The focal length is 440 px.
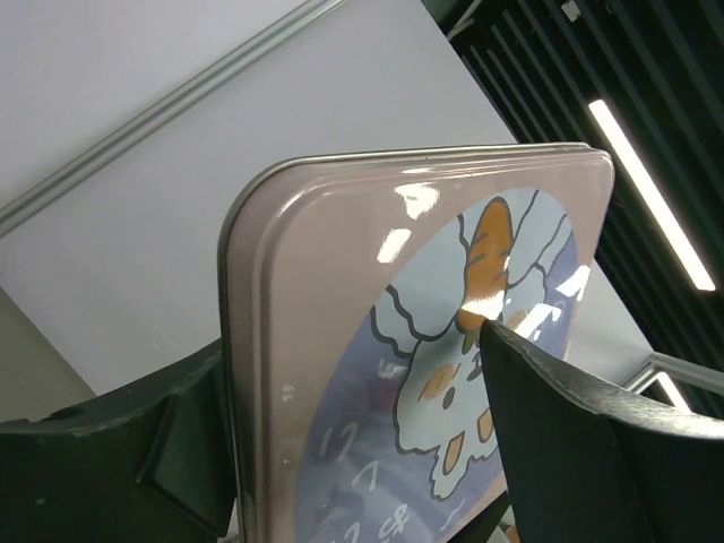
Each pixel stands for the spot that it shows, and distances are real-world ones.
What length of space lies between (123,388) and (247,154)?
797 mm

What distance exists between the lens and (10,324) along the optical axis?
0.686m

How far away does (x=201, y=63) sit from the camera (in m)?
0.786

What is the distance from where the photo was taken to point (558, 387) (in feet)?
0.285

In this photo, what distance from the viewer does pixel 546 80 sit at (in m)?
2.115

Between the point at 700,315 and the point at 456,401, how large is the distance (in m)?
2.544

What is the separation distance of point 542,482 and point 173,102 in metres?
0.867

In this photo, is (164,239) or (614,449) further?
(164,239)

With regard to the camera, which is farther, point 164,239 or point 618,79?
point 618,79

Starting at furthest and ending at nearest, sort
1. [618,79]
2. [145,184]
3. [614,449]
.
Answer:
[618,79] → [145,184] → [614,449]

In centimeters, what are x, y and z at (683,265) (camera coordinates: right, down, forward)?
(146.8, -3.3, 203.1)

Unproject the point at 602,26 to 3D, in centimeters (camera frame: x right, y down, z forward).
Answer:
(94.1, -98.6, 175.3)

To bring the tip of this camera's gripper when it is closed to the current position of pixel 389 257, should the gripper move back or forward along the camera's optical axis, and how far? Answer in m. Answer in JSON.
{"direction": "back", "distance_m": 0.038}

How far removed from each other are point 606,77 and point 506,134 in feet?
4.409

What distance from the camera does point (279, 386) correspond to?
99mm

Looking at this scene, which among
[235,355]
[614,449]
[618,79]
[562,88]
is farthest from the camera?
[562,88]

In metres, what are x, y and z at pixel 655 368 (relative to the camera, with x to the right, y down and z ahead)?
(0.595, 0.198, 0.904)

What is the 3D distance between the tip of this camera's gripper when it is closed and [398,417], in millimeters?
30

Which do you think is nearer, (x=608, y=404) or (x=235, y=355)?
(x=608, y=404)

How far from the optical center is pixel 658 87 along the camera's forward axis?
5.588 feet

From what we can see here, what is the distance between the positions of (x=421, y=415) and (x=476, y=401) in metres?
0.035

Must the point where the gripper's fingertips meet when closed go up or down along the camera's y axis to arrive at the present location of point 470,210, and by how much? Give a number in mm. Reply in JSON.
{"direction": "up", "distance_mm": 37}

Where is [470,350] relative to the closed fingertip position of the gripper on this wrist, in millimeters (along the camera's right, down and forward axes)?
(35, 8, 6)

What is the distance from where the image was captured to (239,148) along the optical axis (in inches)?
32.43

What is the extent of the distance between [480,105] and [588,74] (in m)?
1.356

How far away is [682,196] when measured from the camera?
1841 millimetres

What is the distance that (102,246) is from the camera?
80.7 centimetres
